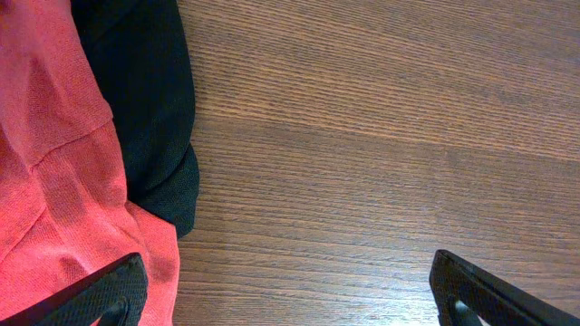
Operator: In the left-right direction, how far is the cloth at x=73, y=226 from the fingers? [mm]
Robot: Roughly 85 mm to the left.
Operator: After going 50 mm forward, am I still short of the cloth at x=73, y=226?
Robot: no
